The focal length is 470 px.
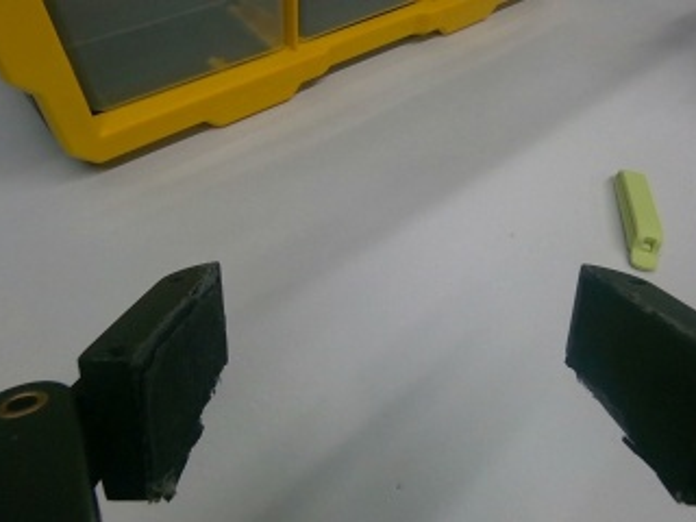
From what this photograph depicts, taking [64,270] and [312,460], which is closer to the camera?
[312,460]

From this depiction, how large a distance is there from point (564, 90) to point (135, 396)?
1.135 feet

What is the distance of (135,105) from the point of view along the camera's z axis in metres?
0.248

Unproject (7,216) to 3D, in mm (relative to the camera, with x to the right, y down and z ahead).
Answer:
(-162, -21, 226)

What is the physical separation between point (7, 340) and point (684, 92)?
1.426ft

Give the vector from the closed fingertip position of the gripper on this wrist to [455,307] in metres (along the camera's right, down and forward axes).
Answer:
(0.038, 0.014, 0.102)

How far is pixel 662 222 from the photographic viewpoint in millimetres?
256

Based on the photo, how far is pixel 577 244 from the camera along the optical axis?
24.3 cm

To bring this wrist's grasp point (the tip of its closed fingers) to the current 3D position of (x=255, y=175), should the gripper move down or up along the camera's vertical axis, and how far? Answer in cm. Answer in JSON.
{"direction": "up", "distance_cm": 5.4}

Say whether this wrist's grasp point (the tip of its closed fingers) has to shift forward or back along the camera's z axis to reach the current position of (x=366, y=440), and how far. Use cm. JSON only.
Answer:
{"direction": "forward", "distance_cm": 6.4}

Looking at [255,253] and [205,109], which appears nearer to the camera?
[255,253]

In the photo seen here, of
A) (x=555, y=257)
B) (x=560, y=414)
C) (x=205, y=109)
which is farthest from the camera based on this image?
(x=205, y=109)

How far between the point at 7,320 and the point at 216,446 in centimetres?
10.4

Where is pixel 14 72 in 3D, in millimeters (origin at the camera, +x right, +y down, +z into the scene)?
(-135, -76, 193)

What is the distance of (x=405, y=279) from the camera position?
22.3 centimetres

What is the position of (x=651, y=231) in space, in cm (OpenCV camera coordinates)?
(15.3, -1.5, 23.4)

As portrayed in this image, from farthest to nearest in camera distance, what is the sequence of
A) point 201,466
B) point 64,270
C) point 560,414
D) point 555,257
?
point 555,257 → point 64,270 → point 560,414 → point 201,466

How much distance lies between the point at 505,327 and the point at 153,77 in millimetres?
216

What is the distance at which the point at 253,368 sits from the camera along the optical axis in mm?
191

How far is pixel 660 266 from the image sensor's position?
0.238 m

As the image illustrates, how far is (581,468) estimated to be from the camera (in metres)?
0.176

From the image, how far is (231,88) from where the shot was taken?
26.5 cm

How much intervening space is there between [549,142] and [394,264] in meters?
0.142

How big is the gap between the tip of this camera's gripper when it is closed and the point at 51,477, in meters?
0.078

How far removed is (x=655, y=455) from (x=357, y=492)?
0.377 feet

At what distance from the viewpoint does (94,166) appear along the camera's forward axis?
252 millimetres
